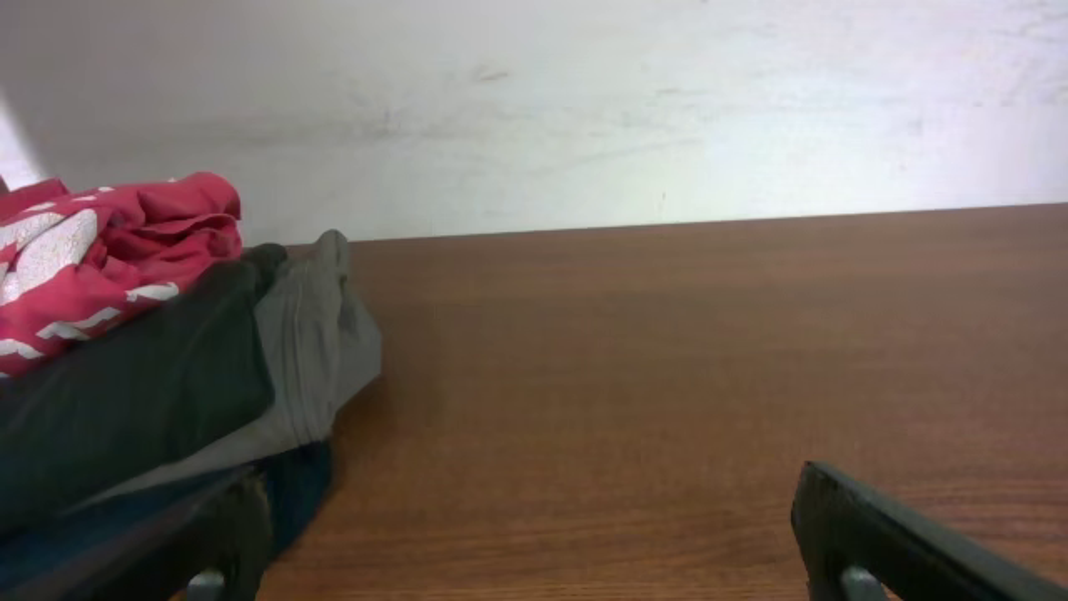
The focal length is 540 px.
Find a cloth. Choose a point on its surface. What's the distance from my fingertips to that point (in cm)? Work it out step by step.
Where the fingertips would meet: pixel (530, 493), depth ≈ 9.5 cm
Cloth: pixel (157, 386), depth ≈ 23.9 cm
Ahead = object depth − fingertip depth = 23.9 − 9.5 = 14.4 cm
Right of the fingertips ≈ -16.7 cm
Down from the fingertips ≈ 0.4 cm
Total distance = √(ahead² + right² + down²) = √(14.4² + (-16.7)² + 0.4²) = 22.1 cm
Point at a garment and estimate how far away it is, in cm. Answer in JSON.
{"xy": [321, 336], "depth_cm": 31.9}
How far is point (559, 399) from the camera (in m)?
0.375
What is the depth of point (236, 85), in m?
0.551
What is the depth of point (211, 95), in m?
0.556
